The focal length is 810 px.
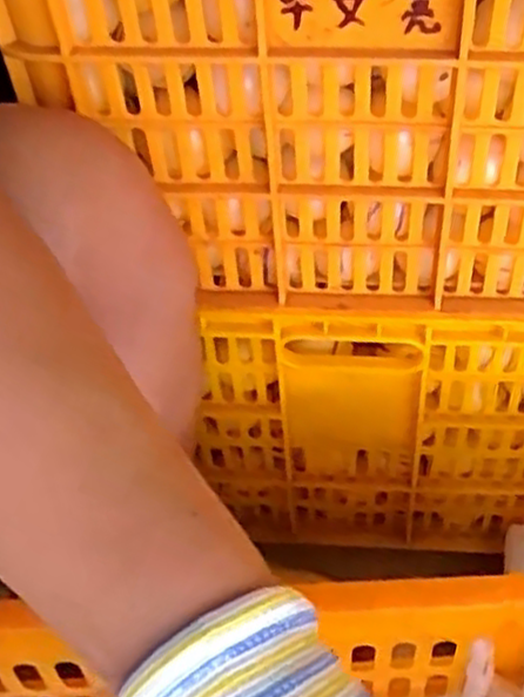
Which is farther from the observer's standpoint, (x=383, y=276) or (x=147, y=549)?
(x=383, y=276)

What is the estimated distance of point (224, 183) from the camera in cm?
48.0

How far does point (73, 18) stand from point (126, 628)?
1.025 feet

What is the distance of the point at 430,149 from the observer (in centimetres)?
45.9

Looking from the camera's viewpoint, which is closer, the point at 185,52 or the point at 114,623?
the point at 114,623

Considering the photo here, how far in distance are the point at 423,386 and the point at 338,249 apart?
0.138 metres

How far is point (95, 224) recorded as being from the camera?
14.05 inches

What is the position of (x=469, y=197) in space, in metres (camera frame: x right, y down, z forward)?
(0.122, -0.088, 0.463)

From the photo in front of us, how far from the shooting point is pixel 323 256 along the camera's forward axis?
53.2 cm

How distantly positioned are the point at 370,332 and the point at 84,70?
252 mm

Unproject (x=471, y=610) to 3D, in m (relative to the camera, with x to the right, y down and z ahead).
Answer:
(0.099, 0.122, 0.391)

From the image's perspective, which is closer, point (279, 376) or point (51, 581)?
point (51, 581)

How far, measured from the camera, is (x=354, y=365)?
1.912 feet

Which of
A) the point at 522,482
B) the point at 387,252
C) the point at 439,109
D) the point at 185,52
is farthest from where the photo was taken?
the point at 522,482

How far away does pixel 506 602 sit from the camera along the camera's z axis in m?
0.389

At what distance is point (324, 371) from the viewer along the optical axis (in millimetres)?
586

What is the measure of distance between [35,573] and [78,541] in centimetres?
2.1

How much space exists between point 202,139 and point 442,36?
0.491ft

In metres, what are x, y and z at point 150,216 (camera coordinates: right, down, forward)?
(-0.051, -0.062, 0.378)

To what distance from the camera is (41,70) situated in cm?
43.2

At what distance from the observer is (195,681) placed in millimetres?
208

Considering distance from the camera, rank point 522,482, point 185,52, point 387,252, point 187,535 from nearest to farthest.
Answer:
1. point 187,535
2. point 185,52
3. point 387,252
4. point 522,482

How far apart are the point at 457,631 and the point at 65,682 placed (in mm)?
203
